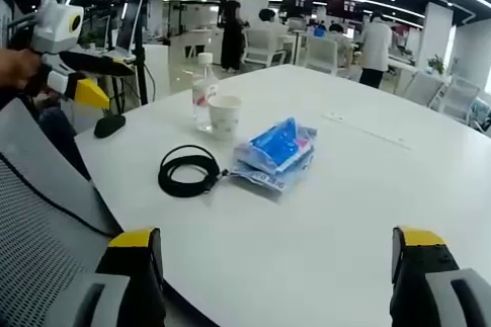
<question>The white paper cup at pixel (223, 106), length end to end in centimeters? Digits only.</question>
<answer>9.6</answer>
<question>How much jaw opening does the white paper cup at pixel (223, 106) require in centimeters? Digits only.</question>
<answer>5.7</answer>
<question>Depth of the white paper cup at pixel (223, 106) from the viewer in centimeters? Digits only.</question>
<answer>44.5</answer>
